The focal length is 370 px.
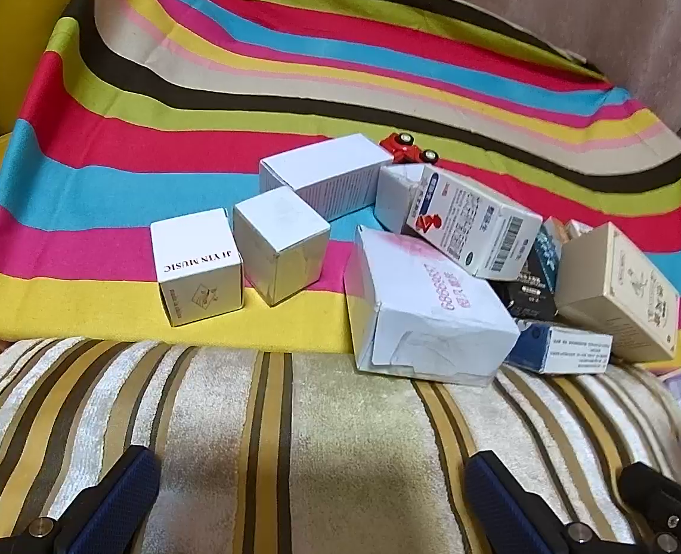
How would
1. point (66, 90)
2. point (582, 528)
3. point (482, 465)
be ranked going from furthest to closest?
point (66, 90) → point (482, 465) → point (582, 528)

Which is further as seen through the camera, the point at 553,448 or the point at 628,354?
the point at 628,354

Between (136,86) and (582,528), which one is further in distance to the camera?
(136,86)

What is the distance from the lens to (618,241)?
0.177 m

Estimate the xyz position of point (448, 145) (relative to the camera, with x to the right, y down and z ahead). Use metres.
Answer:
(0.114, -0.142, 0.364)

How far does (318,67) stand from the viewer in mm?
443

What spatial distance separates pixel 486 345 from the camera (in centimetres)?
14.7

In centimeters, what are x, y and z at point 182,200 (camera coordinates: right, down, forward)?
(-10.9, -5.7, 24.0)

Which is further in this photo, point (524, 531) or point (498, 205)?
point (498, 205)

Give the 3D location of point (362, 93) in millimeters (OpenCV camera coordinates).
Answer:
(29, -224, 407)

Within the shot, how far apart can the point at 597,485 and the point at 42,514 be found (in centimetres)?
19.4

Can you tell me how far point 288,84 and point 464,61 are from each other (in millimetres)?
359

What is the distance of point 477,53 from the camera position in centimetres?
55.0

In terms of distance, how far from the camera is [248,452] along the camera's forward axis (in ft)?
0.331

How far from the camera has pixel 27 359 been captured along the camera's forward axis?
0.415 feet

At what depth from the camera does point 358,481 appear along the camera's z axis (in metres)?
0.098

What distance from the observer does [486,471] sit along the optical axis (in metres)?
0.088

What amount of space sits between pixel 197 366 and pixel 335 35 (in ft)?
1.898

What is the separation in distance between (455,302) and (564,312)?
10.1cm

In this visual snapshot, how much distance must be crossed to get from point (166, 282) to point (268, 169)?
0.095 m

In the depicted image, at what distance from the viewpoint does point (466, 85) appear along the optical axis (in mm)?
523

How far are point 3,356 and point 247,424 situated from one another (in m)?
0.153

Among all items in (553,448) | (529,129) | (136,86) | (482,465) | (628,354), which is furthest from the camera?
(529,129)
